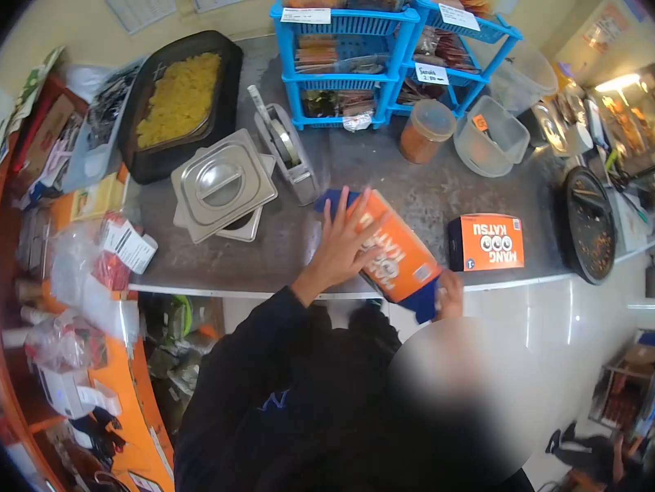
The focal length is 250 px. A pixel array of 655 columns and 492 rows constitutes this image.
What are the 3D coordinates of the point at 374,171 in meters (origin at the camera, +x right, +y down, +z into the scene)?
(0.101, -0.161, 0.527)

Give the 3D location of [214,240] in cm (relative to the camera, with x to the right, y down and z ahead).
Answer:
(-24.6, -1.3, 51.2)

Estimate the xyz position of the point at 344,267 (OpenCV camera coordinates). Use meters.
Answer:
(0.027, 0.034, 0.402)

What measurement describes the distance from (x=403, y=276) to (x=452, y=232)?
0.191m

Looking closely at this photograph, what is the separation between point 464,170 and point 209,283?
2.110 feet

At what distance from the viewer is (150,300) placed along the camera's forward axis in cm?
88.5

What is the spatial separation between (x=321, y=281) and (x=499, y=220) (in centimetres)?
39.1

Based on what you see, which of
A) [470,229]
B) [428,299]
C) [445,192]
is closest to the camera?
[428,299]

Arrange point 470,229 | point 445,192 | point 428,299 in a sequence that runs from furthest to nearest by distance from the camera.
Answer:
point 445,192 → point 470,229 → point 428,299

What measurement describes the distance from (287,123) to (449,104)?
411 millimetres

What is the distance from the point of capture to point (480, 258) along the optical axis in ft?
1.430

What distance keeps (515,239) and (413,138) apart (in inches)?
12.64

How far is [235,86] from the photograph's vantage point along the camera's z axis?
549 millimetres

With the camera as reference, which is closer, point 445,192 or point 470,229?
point 470,229

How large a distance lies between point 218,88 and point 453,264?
2.285 feet

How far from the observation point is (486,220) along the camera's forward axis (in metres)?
0.444

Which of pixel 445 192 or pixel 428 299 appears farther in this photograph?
pixel 445 192

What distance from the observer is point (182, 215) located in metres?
0.417

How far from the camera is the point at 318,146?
0.532 metres

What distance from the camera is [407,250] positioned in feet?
1.203

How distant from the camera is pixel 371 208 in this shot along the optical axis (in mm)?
382

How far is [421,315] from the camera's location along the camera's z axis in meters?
0.399
